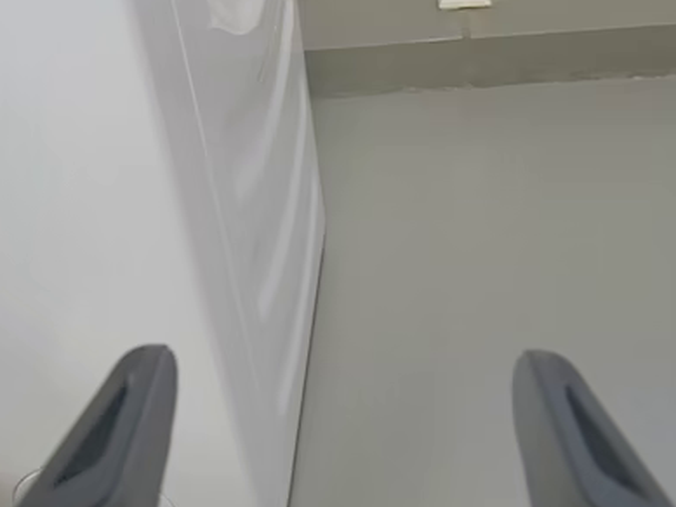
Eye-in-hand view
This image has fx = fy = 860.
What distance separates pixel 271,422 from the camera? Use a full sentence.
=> The camera sees pixel 271,422 at a depth of 554 millimeters.
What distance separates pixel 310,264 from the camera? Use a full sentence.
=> The camera sees pixel 310,264 at a depth of 749 millimeters.
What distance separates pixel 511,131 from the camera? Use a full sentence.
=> The camera sees pixel 511,131 at a depth of 1010 millimeters.
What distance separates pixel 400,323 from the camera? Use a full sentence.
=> The camera sees pixel 400,323 at a depth of 753 millimeters.
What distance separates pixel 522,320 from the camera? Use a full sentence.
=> The camera sees pixel 522,320 at a depth of 742 millimeters.
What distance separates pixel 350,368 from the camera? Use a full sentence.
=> The camera sees pixel 350,368 at a depth of 714 millimeters.
